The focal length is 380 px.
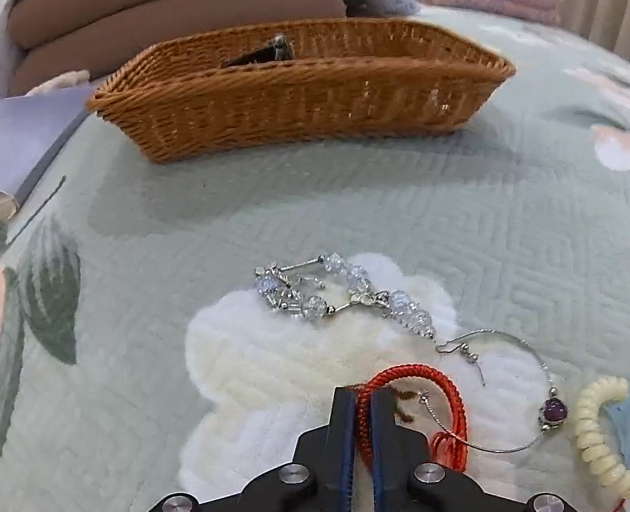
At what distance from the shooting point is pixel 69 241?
0.645 ft

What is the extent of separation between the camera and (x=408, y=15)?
2.233 feet

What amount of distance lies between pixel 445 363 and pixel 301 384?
54 millimetres

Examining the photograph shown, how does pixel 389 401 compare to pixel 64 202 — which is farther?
pixel 64 202

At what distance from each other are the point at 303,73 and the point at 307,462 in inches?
7.25

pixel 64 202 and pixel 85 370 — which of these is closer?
pixel 85 370

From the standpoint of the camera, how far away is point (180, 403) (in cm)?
12.4

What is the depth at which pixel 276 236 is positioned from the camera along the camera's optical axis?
184mm

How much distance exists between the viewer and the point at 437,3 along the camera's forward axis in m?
1.030

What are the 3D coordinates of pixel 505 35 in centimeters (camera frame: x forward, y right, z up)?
(69.1, 41.4, 53.2)

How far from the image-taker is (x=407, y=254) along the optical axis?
0.565ft

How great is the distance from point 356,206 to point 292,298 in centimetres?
6.8

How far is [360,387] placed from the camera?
0.123 m

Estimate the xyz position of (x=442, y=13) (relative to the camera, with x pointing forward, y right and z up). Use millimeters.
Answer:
(860, 323, 691)

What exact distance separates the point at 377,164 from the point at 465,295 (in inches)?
4.21

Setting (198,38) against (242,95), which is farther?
(198,38)

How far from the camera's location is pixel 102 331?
0.149 metres

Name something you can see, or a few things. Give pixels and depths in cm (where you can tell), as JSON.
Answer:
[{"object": "crystal bead bracelet", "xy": [336, 292]}, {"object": "red cord bracelet", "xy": [437, 381]}, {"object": "purple stone", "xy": [550, 408], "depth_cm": 10.8}, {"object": "wicker basket", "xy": [306, 95], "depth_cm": 21.1}]
